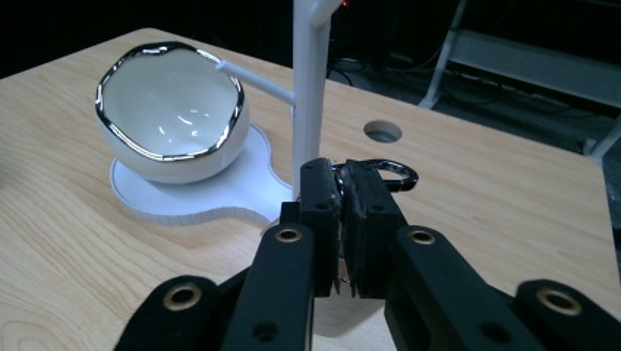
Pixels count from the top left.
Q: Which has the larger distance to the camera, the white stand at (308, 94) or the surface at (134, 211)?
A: the surface at (134, 211)
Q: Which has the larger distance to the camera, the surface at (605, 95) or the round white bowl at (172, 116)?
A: the surface at (605, 95)
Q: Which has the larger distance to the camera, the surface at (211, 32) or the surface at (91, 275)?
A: the surface at (211, 32)
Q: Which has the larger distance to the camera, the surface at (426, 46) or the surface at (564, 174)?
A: the surface at (426, 46)
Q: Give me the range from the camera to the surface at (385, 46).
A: I'd say 1.557 m.
